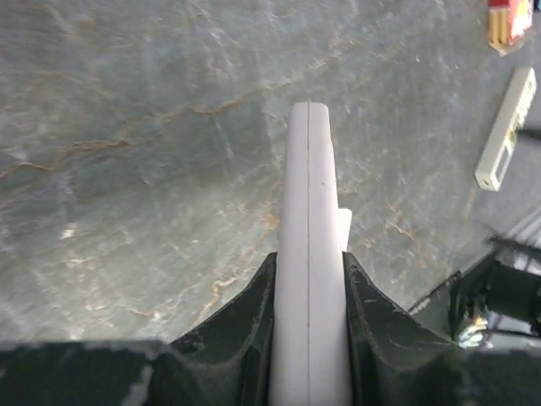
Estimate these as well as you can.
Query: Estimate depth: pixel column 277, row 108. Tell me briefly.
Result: Pixel column 277, row 108 is at a depth of 233 millimeters.
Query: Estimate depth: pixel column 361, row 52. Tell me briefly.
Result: Pixel column 361, row 52 is at a depth of 273 millimeters.
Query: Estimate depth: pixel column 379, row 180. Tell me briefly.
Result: Pixel column 379, row 180 is at a depth of 316 millimeters.
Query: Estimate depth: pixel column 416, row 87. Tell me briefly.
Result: Pixel column 416, row 87 is at a depth of 327 millimeters.
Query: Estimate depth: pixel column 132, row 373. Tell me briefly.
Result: Pixel column 132, row 373 is at a depth of 37 millimeters.
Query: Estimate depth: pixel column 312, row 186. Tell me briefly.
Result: Pixel column 312, row 186 is at a depth of 127 millimeters.
